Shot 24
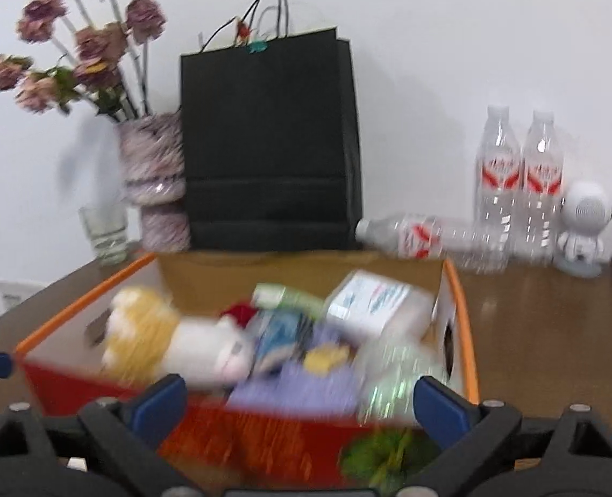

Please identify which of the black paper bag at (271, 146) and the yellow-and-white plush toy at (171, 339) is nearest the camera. yellow-and-white plush toy
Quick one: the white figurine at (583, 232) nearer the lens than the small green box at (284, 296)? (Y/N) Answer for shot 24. N
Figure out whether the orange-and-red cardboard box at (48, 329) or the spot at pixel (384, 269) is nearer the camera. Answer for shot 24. orange-and-red cardboard box at (48, 329)
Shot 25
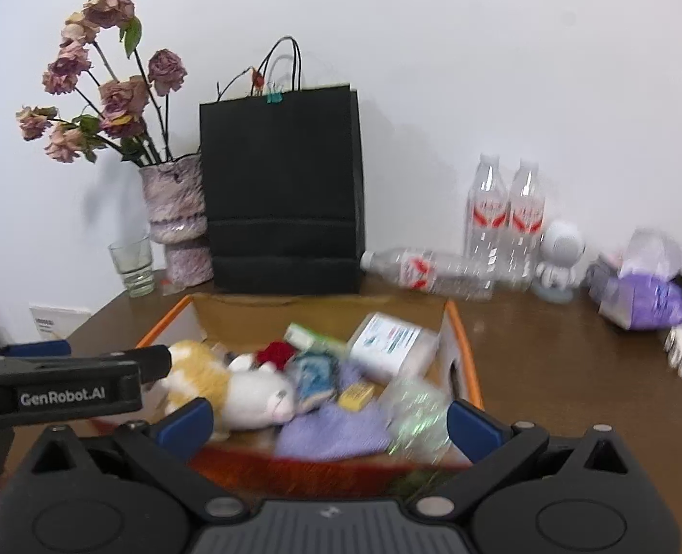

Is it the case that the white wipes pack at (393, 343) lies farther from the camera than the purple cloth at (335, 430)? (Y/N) Y
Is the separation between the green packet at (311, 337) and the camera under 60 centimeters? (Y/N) Y
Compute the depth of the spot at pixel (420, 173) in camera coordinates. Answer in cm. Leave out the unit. 60.2
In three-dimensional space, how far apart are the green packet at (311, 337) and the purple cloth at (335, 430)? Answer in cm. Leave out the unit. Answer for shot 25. 11.4
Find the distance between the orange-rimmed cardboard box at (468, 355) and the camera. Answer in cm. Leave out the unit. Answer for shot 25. 31.0
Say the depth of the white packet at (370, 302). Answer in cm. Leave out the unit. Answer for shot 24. 35.0
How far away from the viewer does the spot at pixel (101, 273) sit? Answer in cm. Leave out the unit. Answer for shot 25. 84.3
